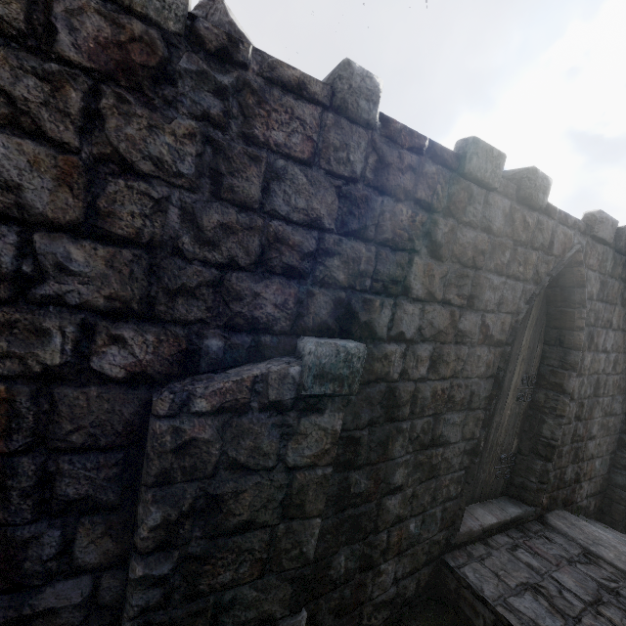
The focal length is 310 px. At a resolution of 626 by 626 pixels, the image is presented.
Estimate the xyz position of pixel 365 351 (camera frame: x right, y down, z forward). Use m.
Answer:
(0.39, 0.29, 2.34)

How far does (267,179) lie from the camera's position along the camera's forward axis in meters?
2.13

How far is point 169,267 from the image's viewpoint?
1.95 m

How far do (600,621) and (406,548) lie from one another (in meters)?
2.33

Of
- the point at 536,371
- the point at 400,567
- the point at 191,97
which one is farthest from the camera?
the point at 536,371

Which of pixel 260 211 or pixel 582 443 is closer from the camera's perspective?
pixel 260 211

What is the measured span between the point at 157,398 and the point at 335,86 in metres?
2.40

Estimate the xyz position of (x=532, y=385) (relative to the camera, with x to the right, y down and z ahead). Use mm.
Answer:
(3560, 1181, 5074)

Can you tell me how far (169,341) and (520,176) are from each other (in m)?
3.89

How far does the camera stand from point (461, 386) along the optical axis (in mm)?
3664

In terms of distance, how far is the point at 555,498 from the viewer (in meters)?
5.48

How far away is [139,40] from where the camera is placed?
1.71 metres

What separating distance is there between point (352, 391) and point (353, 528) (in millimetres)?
1689

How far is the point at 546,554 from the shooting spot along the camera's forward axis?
14.8 feet

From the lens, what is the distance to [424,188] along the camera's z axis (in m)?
2.80

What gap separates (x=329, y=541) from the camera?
291cm

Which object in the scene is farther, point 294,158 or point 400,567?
point 400,567

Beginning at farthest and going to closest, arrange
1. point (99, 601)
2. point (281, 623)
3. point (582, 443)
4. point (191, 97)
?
point (582, 443) → point (281, 623) → point (99, 601) → point (191, 97)

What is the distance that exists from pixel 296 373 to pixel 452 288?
2013 millimetres

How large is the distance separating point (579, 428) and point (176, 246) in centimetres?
706

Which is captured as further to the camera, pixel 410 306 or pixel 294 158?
pixel 410 306

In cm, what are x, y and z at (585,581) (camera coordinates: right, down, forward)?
(359, 354, 412)

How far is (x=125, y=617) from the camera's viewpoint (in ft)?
6.29
